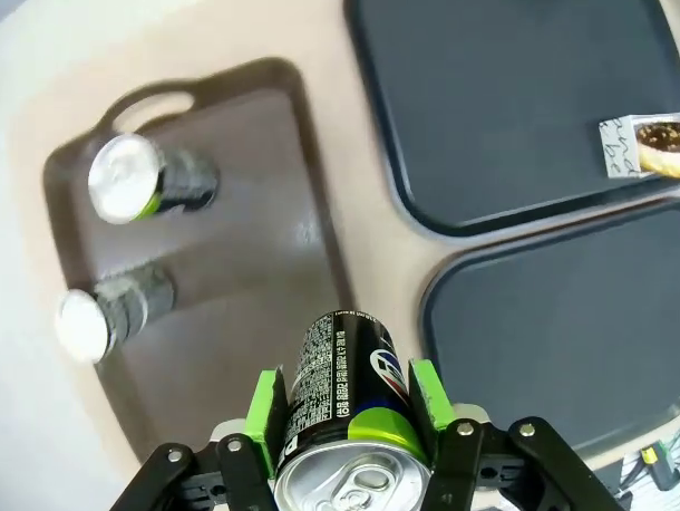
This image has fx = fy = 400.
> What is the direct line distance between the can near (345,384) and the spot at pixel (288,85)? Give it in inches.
About 10.6 inches apart.
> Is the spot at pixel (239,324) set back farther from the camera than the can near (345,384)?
yes
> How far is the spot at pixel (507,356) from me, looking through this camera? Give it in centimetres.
34.8 centimetres from the camera.
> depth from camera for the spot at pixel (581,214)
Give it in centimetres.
The depth is 32.1 centimetres.
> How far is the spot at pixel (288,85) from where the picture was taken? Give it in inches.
Around 12.4 inches.
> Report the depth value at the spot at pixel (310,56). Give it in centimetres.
The depth is 31.6 centimetres.
